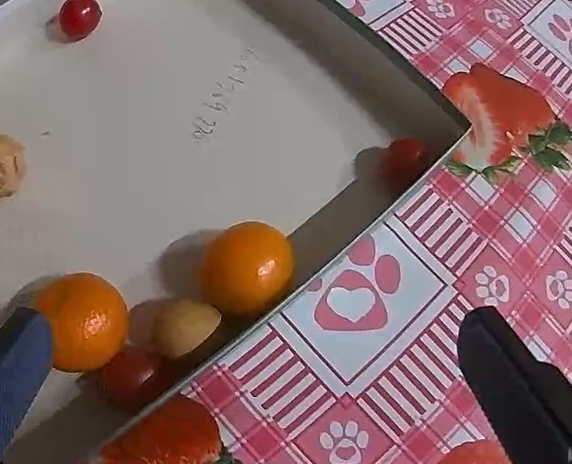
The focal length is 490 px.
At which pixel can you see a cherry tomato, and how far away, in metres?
(133, 373), 0.160 metres

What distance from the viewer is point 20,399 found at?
8.9 cm

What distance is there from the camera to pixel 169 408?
0.177 meters

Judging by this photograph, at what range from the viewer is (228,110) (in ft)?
0.726

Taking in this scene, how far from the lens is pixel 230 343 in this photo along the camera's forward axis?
15.8cm

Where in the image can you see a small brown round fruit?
(184, 328)

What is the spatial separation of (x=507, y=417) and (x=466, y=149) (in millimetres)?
172

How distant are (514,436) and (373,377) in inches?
4.24

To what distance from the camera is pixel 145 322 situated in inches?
7.24

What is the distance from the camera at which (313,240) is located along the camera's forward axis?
203 millimetres

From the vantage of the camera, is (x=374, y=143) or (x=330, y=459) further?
(x=374, y=143)

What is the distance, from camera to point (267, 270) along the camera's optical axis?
0.167 m

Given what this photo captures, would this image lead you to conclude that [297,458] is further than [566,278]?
No

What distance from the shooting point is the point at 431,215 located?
0.711 feet

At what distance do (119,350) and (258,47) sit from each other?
0.534ft

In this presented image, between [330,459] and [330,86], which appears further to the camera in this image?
[330,86]

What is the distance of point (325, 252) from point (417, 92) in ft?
0.272

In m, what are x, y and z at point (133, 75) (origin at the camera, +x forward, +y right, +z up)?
(0.225, -0.076, 0.078)

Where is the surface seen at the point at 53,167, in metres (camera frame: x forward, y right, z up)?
(0.203, -0.107, 0.028)
